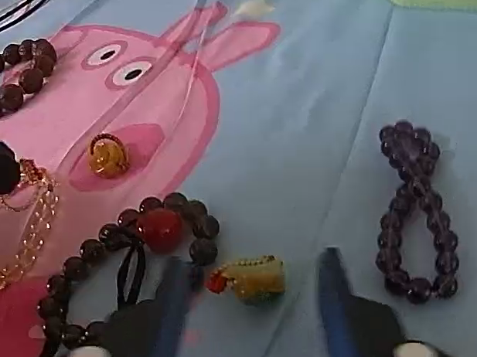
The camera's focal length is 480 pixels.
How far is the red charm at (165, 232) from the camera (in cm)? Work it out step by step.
Real size: about 1.7 cm
Endpoints: (149, 210), (176, 248)
Size in pixels = sqrt((176 - 149)^2 + (248 - 210)^2) = 47 px
Distance from the camera = focal length * real size / size in pixels = 480 * 1.7 / 47 = 17.4 cm
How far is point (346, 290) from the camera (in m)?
0.098
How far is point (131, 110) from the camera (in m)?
0.245
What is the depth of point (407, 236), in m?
0.147
